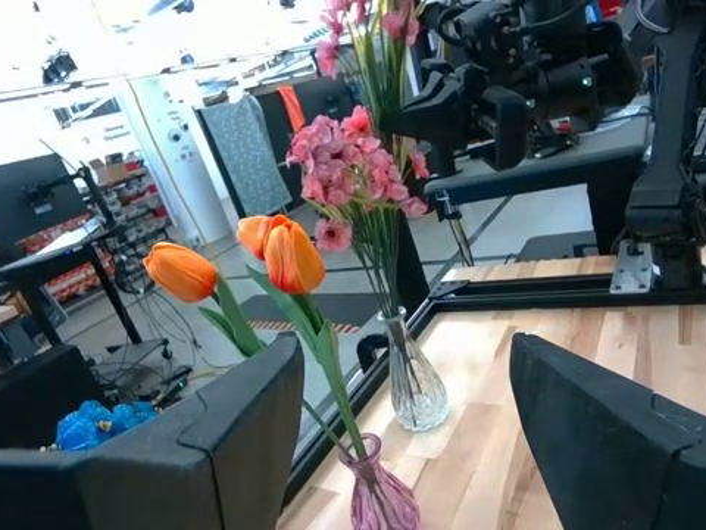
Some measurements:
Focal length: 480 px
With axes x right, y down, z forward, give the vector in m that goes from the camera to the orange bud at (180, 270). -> (-0.116, 0.001, 0.297)
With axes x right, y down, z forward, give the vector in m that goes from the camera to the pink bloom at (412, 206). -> (0.041, -0.055, 0.423)
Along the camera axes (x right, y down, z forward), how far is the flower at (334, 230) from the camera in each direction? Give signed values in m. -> (-0.027, -0.034, 0.416)
